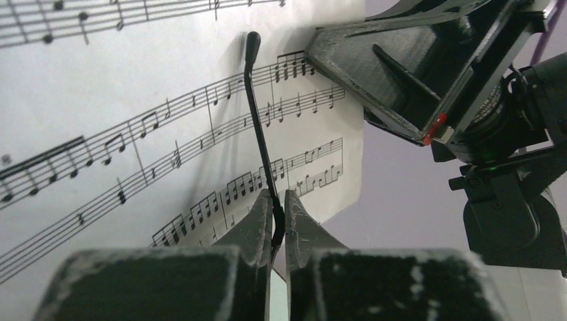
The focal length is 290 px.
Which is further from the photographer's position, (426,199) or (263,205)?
(426,199)

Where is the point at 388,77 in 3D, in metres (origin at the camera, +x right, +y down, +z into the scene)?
(0.051, -0.041, 0.140)

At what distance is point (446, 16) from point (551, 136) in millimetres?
128

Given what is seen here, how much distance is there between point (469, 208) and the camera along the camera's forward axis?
0.720ft

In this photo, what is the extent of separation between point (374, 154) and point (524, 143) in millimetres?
346

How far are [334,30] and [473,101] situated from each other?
8.8cm

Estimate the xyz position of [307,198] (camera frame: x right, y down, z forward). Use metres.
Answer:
(0.013, 0.022, 0.172)

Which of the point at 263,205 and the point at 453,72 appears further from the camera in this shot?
the point at 453,72

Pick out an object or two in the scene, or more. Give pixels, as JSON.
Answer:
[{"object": "thin black retainer wire", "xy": [257, 120]}]

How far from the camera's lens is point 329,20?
13.0 cm

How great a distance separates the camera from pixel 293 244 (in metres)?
0.080

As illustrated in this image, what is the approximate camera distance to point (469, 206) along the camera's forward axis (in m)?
0.220

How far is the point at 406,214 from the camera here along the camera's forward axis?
572 millimetres

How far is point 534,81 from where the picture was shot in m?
0.189

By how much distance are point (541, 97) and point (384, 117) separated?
124 mm

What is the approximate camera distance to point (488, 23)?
14.5 cm

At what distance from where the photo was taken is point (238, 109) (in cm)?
12.7

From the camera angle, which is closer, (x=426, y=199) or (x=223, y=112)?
(x=223, y=112)
